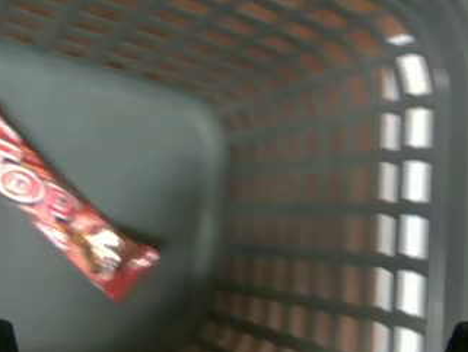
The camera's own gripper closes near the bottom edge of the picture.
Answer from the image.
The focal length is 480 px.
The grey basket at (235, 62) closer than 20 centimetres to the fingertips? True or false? false
